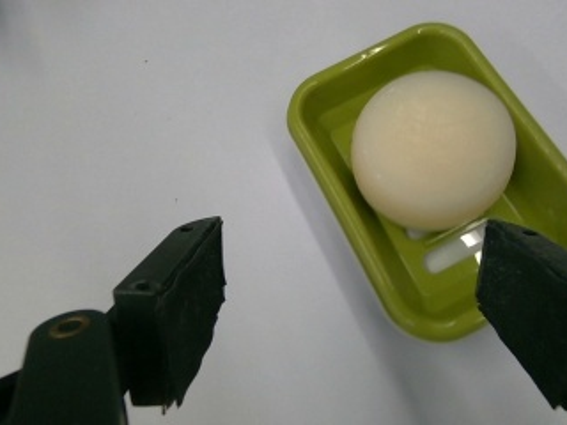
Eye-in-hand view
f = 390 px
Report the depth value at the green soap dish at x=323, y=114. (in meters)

0.190m

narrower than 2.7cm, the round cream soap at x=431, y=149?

no

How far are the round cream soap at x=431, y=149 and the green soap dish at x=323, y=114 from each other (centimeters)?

6.3cm

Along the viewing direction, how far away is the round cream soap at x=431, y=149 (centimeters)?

14.8cm

